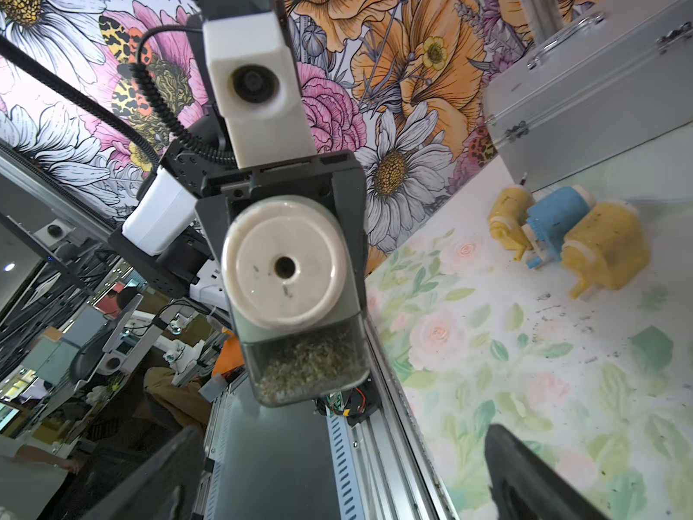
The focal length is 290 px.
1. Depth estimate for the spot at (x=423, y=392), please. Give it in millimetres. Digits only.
446
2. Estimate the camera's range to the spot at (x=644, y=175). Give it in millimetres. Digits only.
422
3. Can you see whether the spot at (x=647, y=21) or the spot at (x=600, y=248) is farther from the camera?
spot at (x=647, y=21)
